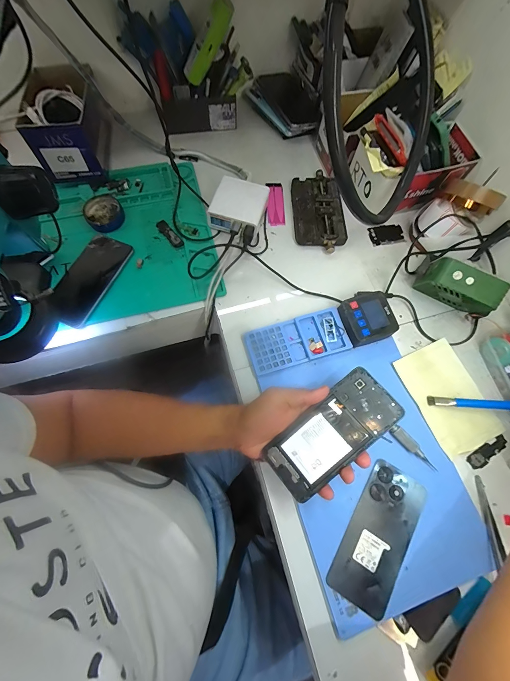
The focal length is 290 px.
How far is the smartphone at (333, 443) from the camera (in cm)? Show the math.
Edges: (280, 480), (385, 389)
Physical size across the line of sight ≈ 16.4 cm
Size in the image = √((385 - 280)² + (480 - 389)²) = 139 px
Depth = focal length · physical size / size in the image = 290 · 16.4 / 139 = 34.2 cm
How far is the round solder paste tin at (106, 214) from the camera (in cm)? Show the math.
Edges: (82, 213), (125, 213)
Physical size across the line of sight ≈ 7.4 cm
Size in the image = 125 - 82 = 43 px
Depth = focal length · physical size / size in the image = 290 · 7.4 / 43 = 49.9 cm
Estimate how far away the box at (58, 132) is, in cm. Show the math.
Edges: (32, 71), (106, 181)
Physical size across the line of sight ≈ 24.0 cm
Size in the image = √((106 - 32)² + (181 - 71)²) = 133 px
Depth = focal length · physical size / size in the image = 290 · 24.0 / 133 = 52.3 cm
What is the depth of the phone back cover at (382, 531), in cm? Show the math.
Edges: (399, 470), (350, 603)
Physical size across the line of sight ≈ 17.5 cm
Size in the image = √((399 - 350)² + (603 - 470)²) = 142 px
Depth = focal length · physical size / size in the image = 290 · 17.5 / 142 = 35.7 cm
